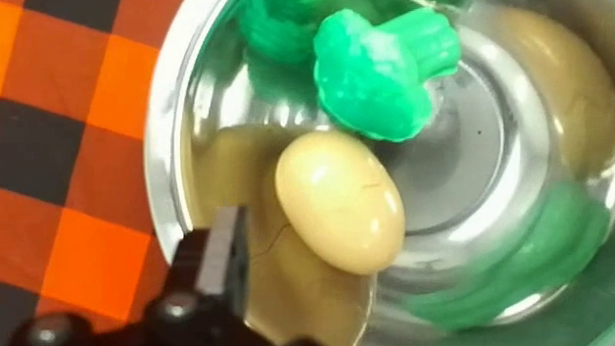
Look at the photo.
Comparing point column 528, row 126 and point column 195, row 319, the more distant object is point column 528, row 126.
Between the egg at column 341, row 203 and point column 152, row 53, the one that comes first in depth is the egg at column 341, row 203.
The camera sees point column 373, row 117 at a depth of 27.2 cm.
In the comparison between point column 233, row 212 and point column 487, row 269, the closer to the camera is point column 233, row 212.
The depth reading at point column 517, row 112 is 29.3 cm.
